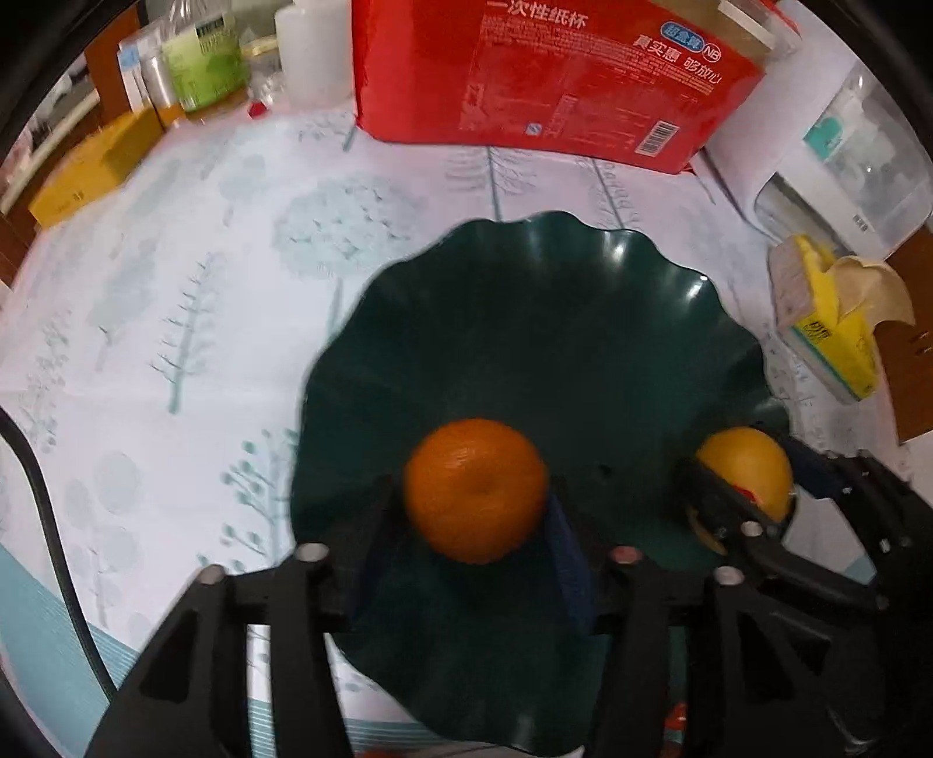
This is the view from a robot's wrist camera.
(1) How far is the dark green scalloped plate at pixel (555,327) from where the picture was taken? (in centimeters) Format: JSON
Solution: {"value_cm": 15.6}
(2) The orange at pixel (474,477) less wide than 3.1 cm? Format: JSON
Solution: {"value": false}
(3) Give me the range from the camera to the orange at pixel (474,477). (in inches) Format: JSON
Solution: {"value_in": 3.9}
